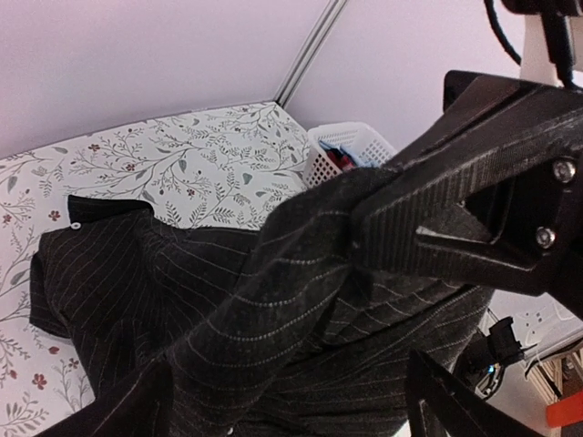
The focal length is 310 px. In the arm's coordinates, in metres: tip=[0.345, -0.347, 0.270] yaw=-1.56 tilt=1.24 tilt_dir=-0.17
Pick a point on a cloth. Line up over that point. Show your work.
Cloth: pixel (282, 337)
Where the gripper would land: (172, 415)
Gap right in the picture ≈ -0.013 m (measured in the arm's xy plane; from this camera angle, the point appears right of the landing spot)
Gap up in the picture ≈ 0.004 m
Picture right, in the arm's axes = (cos(yaw), sin(yaw)) = (cos(-1.56), sin(-1.56)) = (0.011, -1.000)
Picture up, in the arm's axes = (-sin(yaw), cos(yaw)) = (1.000, 0.011)
Move = gap right × picture right + gap up × picture up = -0.013 × (0.011, -1.000) + 0.004 × (1.000, 0.011) = (0.004, 0.013) m
Target = tip + move = (0.345, -0.347) + (0.004, 0.013) = (0.349, -0.334) m
Length of the move = √(0.004² + 0.013²) = 0.014 m
Lined up already (within 0.02 m)? 0.014 < 0.02, so yes
